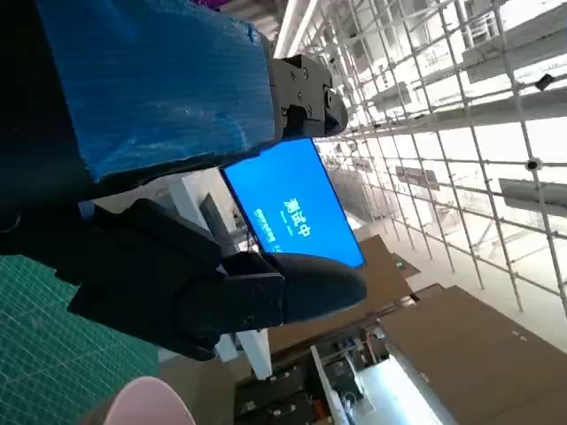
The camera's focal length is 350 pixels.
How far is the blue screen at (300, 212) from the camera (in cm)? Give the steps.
Real size ≈ 33.5 cm
Edge pixels: (253, 234), (337, 197)
Size in pixels = √((337 − 253)² + (234 − 197)²) = 92 px
Depth = focal length × real size ÷ size in pixels = 350 × 33.5 ÷ 92 = 127.4 cm
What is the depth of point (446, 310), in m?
3.189
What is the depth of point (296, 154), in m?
1.248
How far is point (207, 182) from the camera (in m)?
1.400
